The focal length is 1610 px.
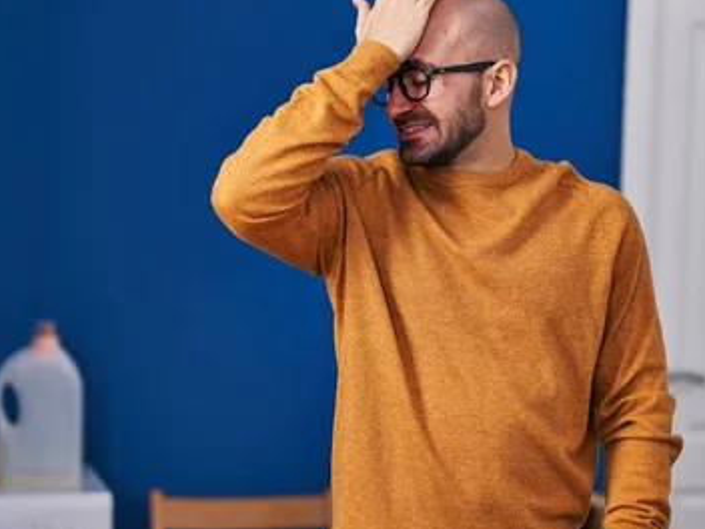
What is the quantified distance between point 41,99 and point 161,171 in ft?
1.02

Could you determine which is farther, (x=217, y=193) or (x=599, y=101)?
(x=599, y=101)

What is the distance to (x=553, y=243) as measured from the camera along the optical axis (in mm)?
2023

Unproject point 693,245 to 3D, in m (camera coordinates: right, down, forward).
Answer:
(0.82, -0.05, 3.90)

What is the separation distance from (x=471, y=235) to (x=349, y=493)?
1.17ft

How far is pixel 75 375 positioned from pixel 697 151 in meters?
1.58

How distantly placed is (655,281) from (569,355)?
6.22 ft

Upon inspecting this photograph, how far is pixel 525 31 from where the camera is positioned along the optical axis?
150 inches

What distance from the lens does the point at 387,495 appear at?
1.98 m

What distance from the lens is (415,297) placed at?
78.3 inches

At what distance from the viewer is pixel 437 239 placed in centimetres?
201

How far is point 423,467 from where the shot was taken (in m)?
1.96

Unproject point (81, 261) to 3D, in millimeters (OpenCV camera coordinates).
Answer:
(-614, -7, 3624)

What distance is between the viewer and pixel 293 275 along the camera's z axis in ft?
12.2

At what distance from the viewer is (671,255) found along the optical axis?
153 inches

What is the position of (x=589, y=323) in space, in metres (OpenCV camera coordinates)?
(0.30, 0.07, 2.02)

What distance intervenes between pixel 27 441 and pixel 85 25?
948mm

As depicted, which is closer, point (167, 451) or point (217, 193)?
point (217, 193)

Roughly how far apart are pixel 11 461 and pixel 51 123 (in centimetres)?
78

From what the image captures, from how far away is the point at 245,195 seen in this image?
6.19 ft

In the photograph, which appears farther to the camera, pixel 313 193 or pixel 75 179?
pixel 75 179
